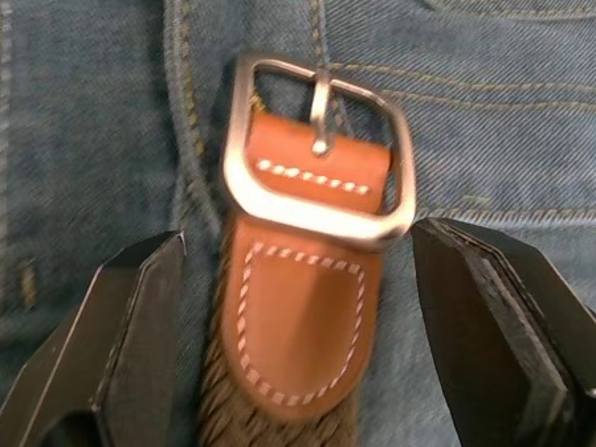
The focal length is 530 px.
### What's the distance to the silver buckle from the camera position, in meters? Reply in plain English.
Estimated at 0.111 meters.

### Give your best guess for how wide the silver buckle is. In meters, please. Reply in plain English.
I'd say 0.044 meters.

